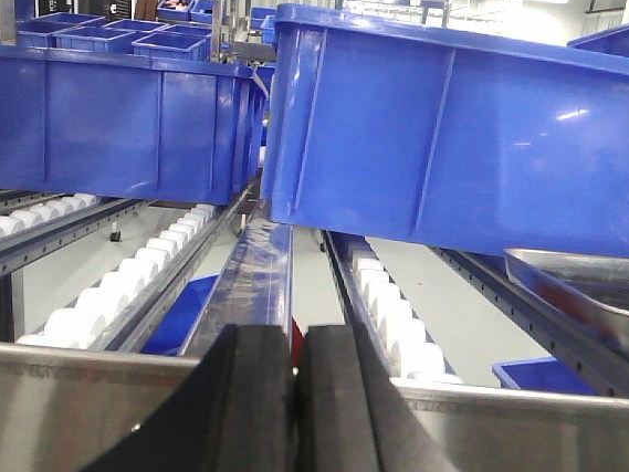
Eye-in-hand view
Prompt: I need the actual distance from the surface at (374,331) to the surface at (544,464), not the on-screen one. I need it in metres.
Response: 0.172

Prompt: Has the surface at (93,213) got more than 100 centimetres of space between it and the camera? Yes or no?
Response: no

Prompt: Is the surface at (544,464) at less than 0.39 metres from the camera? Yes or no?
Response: yes

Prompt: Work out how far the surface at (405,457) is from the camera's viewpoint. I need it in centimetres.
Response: 7.1

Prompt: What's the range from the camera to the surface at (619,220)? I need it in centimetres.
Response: 48.2

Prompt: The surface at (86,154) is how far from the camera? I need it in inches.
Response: 26.0

